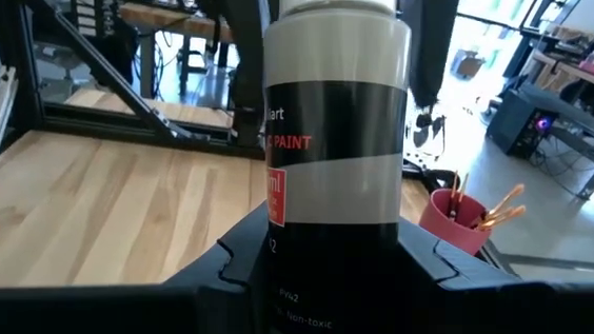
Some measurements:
ok so pixel (522, 226) and pixel (417, 212), which one is further away from the camera in this shot
Answer: The farther one is pixel (522, 226).
closer one? pixel (258, 25) / pixel (439, 115)
Answer: Pixel (258, 25).
closest to cam between pixel (546, 46) and pixel (435, 16)?
Answer: Pixel (435, 16) is closer.
Less than 5.8 m from the camera: is that where pixel (499, 18) is? Write 1 for yes and 0 for no.
Answer: 1
Find the distance between pixel (435, 16) and pixel (439, 115). A rough figure will do.
Answer: Around 2.7 m, point to point.
